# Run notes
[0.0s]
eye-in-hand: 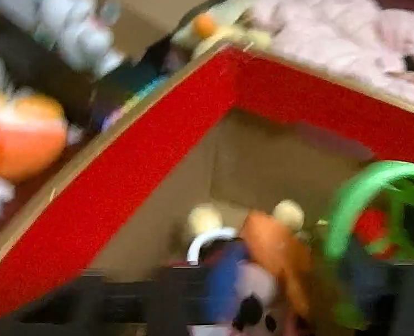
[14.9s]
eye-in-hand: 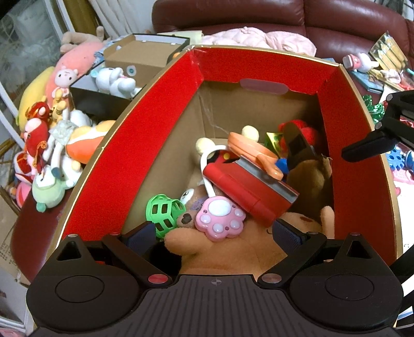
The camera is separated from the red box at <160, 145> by 25 cm.
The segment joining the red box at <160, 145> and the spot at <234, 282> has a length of 22 cm.
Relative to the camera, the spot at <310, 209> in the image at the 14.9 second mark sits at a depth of 22 cm.
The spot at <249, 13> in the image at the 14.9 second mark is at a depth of 75 cm.
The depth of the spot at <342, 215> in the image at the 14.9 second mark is 16 cm.
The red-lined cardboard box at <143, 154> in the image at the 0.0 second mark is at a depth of 32 cm.
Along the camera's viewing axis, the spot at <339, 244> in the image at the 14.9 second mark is 8 cm out.
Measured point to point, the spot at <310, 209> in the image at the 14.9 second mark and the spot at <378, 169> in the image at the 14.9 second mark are 10 cm apart.
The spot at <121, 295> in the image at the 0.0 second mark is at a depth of 9 cm.
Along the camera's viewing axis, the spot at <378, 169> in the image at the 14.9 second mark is 13 cm out.
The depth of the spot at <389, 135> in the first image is 36 cm.
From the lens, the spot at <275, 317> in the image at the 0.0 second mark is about 33 cm away.
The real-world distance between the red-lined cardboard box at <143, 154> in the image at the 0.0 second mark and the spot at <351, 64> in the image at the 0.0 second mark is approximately 64 cm.
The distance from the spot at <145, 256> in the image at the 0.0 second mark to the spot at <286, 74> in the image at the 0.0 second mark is 22 cm.
